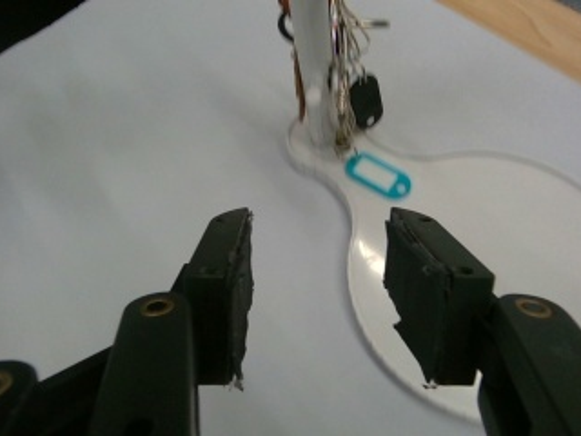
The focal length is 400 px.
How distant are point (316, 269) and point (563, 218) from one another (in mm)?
157

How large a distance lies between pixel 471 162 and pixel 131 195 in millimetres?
256

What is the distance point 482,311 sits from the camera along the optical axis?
73mm

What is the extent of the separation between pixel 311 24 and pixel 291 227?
0.13 meters

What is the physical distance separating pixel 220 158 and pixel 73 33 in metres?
0.25

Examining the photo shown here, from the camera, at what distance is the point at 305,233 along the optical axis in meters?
0.28

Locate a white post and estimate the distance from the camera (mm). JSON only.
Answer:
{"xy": [309, 62], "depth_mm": 223}

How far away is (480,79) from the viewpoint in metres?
0.31

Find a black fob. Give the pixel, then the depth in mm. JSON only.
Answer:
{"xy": [365, 102], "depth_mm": 279}

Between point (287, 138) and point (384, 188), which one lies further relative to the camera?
point (287, 138)

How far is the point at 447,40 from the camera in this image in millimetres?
333

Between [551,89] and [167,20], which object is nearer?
[551,89]

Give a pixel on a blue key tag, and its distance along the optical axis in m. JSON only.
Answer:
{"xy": [376, 175], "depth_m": 0.276}

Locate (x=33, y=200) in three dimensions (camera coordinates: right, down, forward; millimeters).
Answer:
(-218, -15, 330)

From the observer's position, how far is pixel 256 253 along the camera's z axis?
27.9 cm

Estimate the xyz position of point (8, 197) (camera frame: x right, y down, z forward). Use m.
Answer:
(-0.244, -0.018, 0.335)

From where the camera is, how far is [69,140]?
35.1 cm

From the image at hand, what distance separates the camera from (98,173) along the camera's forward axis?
0.33 metres

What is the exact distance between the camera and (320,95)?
0.806ft

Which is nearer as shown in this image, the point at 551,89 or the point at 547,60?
the point at 551,89
